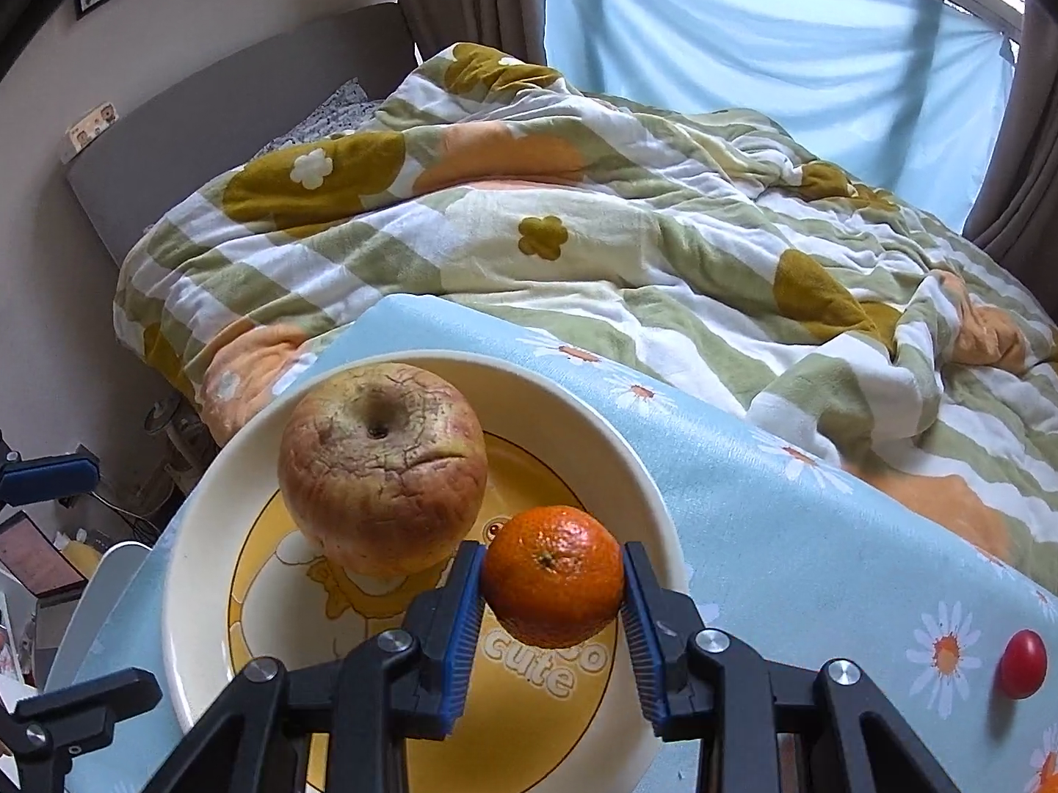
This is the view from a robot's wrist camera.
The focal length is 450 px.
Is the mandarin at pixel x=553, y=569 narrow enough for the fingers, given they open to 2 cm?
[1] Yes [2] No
[2]
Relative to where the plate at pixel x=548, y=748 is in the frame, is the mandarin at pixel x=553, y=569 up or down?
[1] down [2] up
[2]
